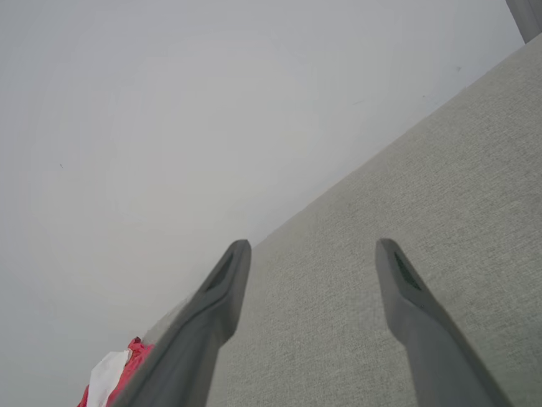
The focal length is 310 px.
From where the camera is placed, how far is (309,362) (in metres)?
0.253

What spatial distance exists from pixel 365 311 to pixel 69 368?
1.214 metres

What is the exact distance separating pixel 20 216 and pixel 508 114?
2.977 ft

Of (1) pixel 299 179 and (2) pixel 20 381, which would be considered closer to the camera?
(1) pixel 299 179

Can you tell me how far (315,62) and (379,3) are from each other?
0.127 meters

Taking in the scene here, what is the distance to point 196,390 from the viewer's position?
7.1cm

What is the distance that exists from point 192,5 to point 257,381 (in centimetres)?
50.6

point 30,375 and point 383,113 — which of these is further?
point 30,375

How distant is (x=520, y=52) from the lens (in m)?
0.295

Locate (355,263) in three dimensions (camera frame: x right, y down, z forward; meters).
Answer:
(0.077, 0.055, 0.278)

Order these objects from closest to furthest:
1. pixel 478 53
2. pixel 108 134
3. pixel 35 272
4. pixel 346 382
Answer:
pixel 346 382
pixel 478 53
pixel 108 134
pixel 35 272

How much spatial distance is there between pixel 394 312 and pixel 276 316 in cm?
25.6

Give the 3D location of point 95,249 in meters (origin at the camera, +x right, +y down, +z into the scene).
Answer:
(-0.409, 0.108, 0.773)

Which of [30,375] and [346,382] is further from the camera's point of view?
[30,375]

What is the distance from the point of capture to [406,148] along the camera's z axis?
0.340 metres

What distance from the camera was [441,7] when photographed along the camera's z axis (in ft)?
1.380

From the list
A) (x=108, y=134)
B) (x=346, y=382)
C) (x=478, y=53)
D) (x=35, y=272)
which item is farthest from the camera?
(x=35, y=272)

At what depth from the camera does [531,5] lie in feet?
1.383

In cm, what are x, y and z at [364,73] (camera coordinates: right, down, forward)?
(15.4, -21.5, 48.8)

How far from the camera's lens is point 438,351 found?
0.066 m

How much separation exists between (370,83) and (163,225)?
51.9 centimetres

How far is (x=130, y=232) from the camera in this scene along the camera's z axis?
73.3 centimetres

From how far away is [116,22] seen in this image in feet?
1.621
